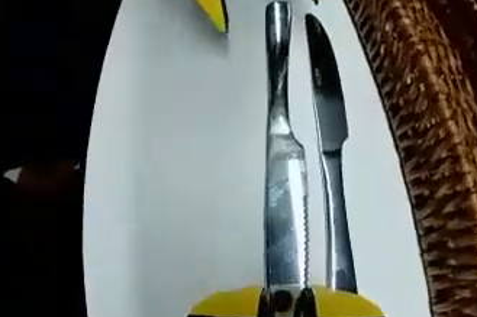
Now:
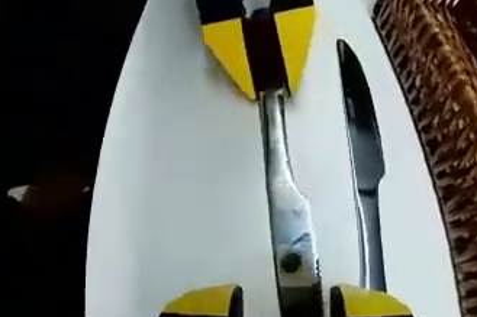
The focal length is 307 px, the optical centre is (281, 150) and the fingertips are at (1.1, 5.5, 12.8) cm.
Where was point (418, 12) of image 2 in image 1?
out of view
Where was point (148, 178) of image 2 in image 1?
[137, 148]
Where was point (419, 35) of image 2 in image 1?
[381, 8]
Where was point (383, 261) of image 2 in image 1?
[346, 217]
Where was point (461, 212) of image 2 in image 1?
[421, 170]
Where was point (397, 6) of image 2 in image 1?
out of view
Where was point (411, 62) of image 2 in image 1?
[375, 33]
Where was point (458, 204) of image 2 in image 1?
[418, 164]
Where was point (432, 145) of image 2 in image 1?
[394, 109]
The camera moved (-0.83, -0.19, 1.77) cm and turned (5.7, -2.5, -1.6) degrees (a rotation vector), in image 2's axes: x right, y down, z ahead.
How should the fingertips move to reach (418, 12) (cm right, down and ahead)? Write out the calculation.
Same point in image 1: out of view, so can't triangulate
Depth by eye ~ 15.6 cm
Right of the camera ~ 8.1 cm
Down from the camera ~ -8.2 cm
From the fingertips = (right, down, depth) - fingertips = (8.1, -8.2, 15.6) - (1.1, 5.5, 12.8) = (7.0, -13.7, 2.8) cm
Between the fingers? no
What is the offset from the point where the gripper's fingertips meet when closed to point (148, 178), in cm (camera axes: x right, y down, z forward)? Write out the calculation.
Same point in image 1: (137, 148)
Lens distortion: too large to triangulate
Depth by eye ~ 15.0 cm
Right of the camera ~ -7.0 cm
Down from the camera ~ 1.5 cm
From the fingertips = (right, down, depth) - fingertips = (-7.0, 1.5, 15.0) - (1.1, 5.5, 12.8) = (-8.1, -4.0, 2.2) cm
Between the fingers? no
